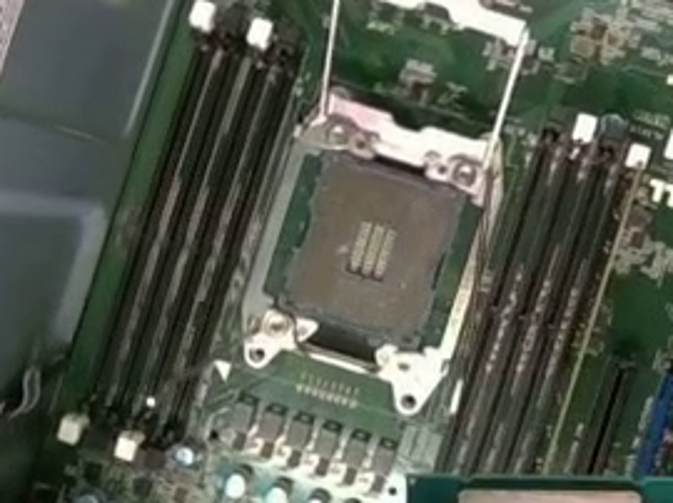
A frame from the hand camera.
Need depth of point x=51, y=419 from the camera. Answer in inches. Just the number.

14.4

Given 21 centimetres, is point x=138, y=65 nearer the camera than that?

nope

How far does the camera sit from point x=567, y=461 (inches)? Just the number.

13.4

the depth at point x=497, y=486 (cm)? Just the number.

15.4

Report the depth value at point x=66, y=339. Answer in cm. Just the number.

36.4

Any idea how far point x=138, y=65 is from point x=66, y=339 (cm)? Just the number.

9.9

